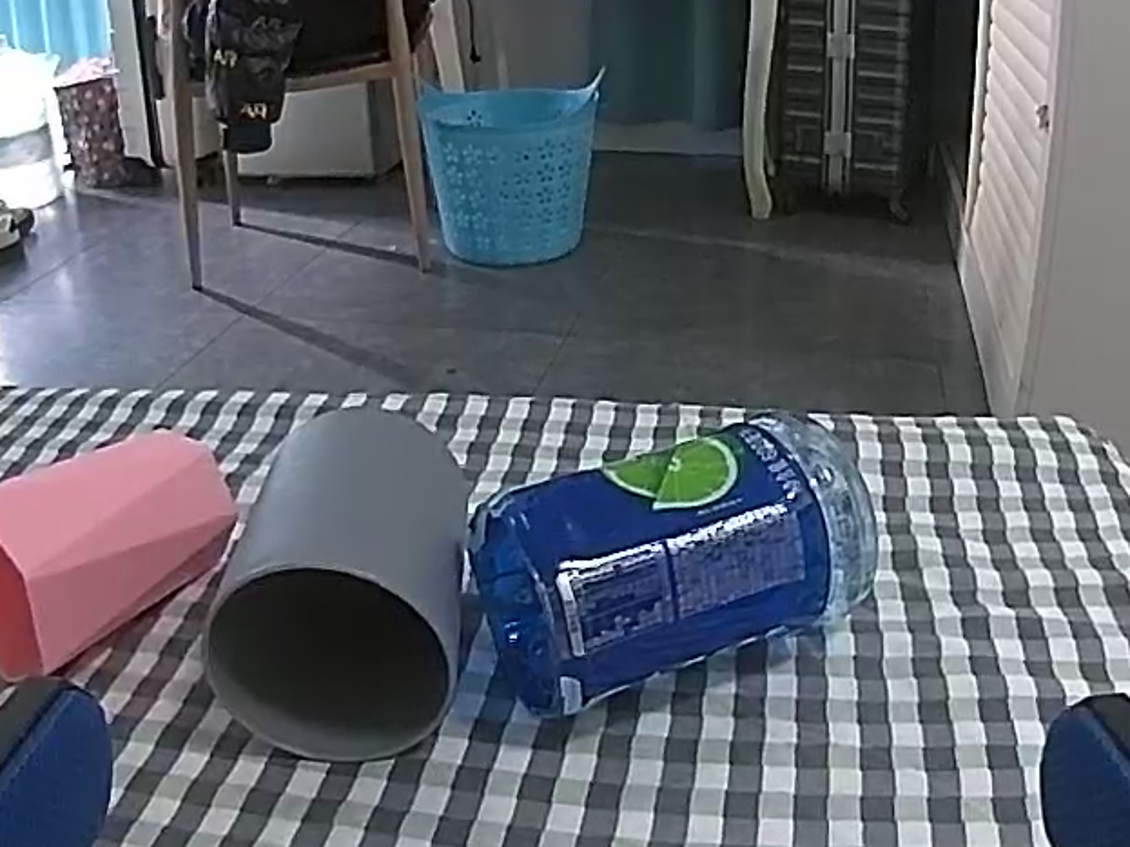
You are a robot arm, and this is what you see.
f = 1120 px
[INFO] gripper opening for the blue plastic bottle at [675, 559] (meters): 0.063
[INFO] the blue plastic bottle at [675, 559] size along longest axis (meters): 0.121
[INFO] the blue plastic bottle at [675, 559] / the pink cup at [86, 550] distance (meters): 0.183
